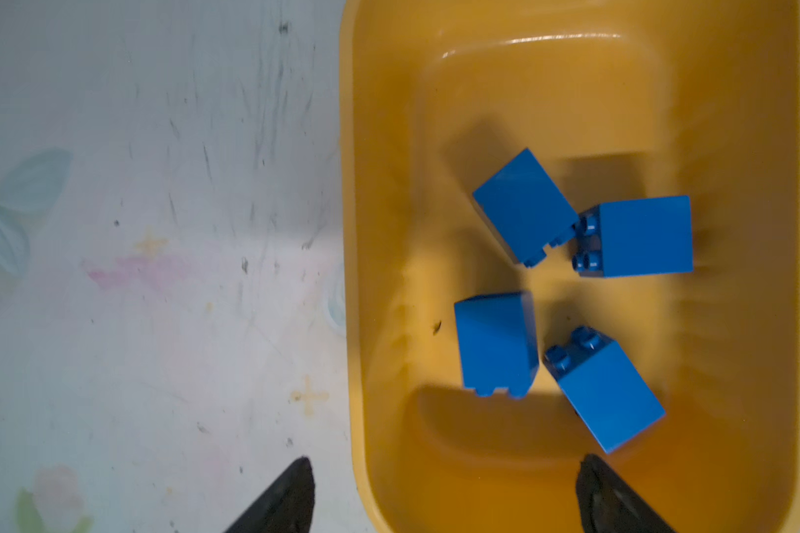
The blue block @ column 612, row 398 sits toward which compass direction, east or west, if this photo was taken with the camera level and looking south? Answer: west
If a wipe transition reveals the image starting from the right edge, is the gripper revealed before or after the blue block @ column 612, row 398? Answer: after
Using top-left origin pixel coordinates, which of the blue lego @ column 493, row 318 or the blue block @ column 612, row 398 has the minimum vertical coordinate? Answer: the blue lego
